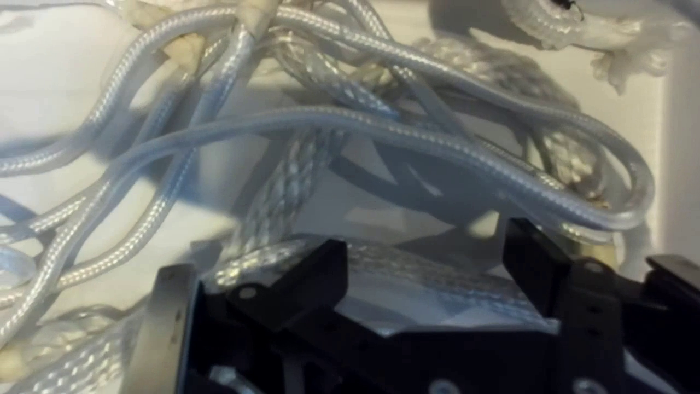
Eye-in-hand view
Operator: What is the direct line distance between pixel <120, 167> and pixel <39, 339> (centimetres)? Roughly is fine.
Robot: About 8 centimetres.
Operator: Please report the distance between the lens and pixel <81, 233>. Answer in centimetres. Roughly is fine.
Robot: About 16 centimetres.
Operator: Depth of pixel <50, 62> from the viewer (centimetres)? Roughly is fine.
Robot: About 15 centimetres.
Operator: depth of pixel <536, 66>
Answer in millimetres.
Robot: About 177 millimetres.
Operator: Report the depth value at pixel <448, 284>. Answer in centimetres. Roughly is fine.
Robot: About 17 centimetres.
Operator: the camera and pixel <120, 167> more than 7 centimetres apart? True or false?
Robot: True.
